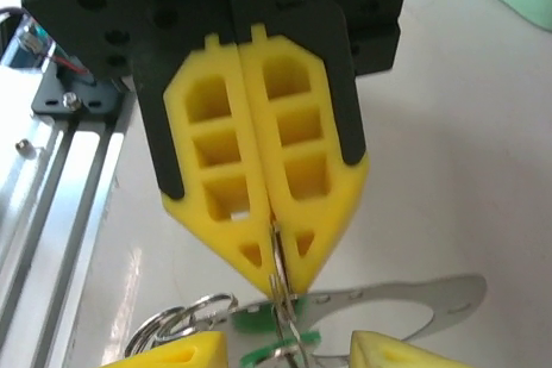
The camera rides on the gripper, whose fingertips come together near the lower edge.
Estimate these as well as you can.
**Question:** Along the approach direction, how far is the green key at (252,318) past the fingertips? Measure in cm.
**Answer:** about 1.3 cm

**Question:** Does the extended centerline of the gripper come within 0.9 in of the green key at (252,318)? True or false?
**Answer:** true

